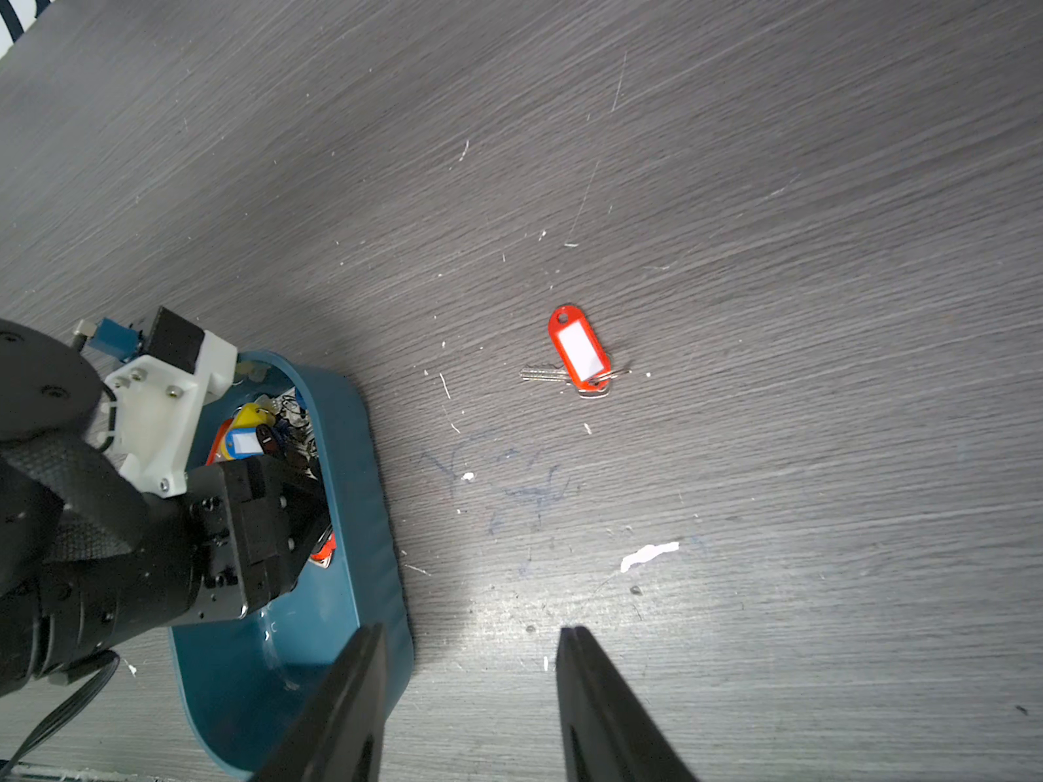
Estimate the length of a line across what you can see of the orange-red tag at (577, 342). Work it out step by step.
True span ≈ 5.1 cm
Edges: (560, 306), (600, 391)
Span in pixels = √((600 - 560)² + (391 - 306)²) = 94 px
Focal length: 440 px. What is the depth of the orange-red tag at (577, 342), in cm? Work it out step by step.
Depth = focal length × true span / span in pixels = 440 × 5.1 / 94 = 23.9 cm
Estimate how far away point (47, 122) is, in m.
0.470
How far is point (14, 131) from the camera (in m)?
0.497
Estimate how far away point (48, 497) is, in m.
0.132
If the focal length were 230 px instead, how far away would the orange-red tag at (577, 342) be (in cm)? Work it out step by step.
Depth = focal length × true span / span in pixels = 230 × 5.1 / 94 = 12.5 cm
